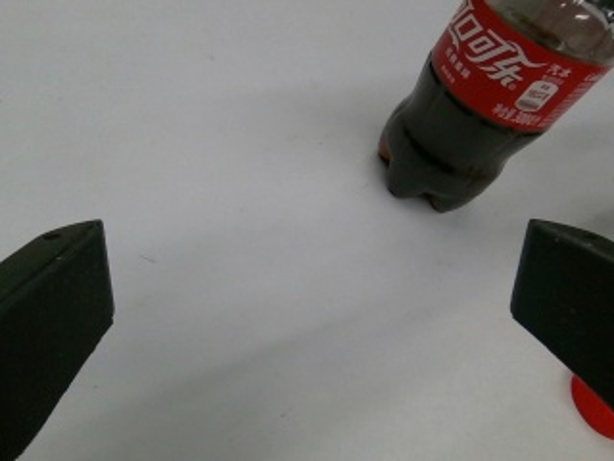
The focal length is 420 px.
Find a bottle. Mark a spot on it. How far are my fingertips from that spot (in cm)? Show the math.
Where the fingertips would meet: pixel (321, 238), depth ≈ 11.2 cm
Bottle: pixel (524, 52), depth ≈ 14.8 cm
Ahead = object depth − fingertip depth = 14.8 − 11.2 = 3.6 cm
Right of the fingertips ≈ 7.6 cm
Down from the fingertips ≈ -6.6 cm
Total distance = √(ahead² + right² + down²) = √(3.6² + 7.6² + (-6.6)²) = 10.7 cm
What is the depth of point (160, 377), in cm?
14.5
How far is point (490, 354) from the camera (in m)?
0.185
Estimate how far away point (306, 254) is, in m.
0.187
